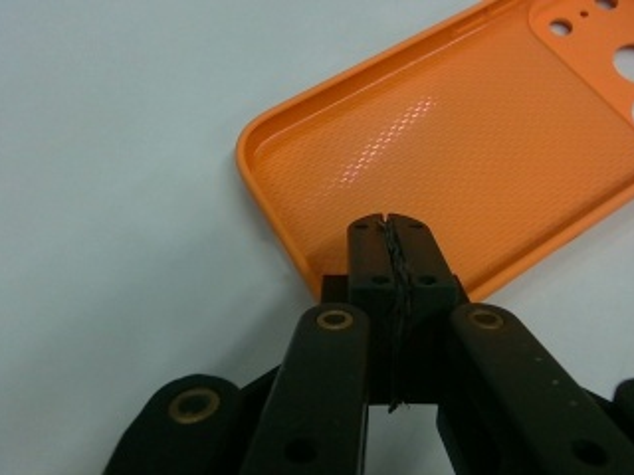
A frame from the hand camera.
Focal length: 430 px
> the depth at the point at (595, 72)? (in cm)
13.2 cm
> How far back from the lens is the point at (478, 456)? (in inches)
2.4 in
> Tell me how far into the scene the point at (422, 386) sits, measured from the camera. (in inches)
2.9 in
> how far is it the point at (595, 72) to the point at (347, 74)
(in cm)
8.1 cm
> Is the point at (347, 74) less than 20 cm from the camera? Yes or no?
yes
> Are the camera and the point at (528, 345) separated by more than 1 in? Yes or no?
yes
